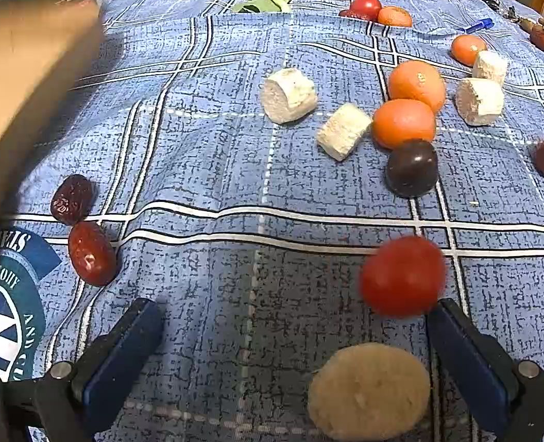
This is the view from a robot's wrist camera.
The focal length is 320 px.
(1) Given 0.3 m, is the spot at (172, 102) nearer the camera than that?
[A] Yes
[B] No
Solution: A
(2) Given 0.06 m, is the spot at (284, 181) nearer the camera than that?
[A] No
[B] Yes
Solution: A
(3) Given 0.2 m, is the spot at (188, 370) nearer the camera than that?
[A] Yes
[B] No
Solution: A
